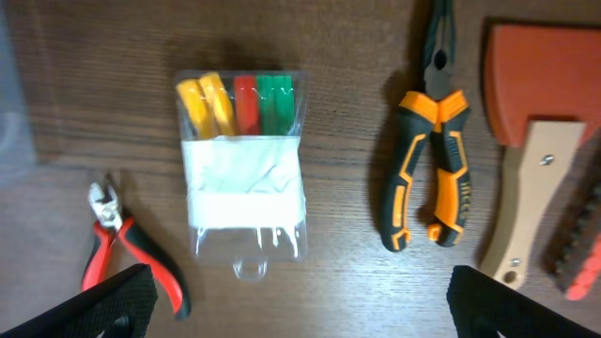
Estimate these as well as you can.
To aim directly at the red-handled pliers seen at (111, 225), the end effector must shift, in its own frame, down.
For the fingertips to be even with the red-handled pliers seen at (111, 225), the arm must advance 3.3 in.
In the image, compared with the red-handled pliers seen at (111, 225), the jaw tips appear lower.
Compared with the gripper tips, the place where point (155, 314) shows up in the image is lower.
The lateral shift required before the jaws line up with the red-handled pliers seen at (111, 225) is 4.6 in to the left.
